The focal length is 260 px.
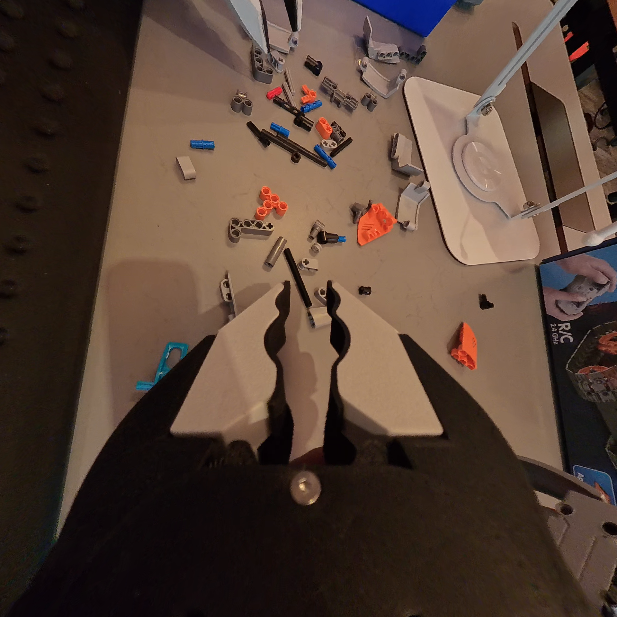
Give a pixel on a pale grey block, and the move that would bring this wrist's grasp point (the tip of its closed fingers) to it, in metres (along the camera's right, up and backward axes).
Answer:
(319, 316), offset (0.008, -0.021, -0.037)

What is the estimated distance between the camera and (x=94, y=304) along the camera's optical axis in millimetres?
144

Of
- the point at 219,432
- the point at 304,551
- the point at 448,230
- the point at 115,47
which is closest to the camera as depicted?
the point at 304,551

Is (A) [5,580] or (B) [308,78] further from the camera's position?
(B) [308,78]

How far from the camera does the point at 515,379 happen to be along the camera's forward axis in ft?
0.873

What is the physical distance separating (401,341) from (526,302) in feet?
0.992

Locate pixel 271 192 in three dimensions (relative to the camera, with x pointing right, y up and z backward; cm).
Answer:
(-2.9, 9.1, -20.3)

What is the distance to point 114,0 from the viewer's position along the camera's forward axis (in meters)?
0.166

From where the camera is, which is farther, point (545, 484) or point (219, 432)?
point (545, 484)

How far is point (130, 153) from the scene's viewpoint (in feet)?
0.552

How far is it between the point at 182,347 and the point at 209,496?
0.123 meters

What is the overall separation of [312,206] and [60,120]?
156 millimetres

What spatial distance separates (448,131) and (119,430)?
395 mm

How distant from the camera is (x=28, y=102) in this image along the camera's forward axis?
0.440 feet

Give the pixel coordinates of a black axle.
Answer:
[297,277]

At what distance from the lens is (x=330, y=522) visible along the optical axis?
0.045 meters

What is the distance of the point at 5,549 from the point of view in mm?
103

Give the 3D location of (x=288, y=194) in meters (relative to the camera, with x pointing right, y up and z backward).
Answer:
(-0.016, 0.092, -0.208)

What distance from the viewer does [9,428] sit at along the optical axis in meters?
0.110
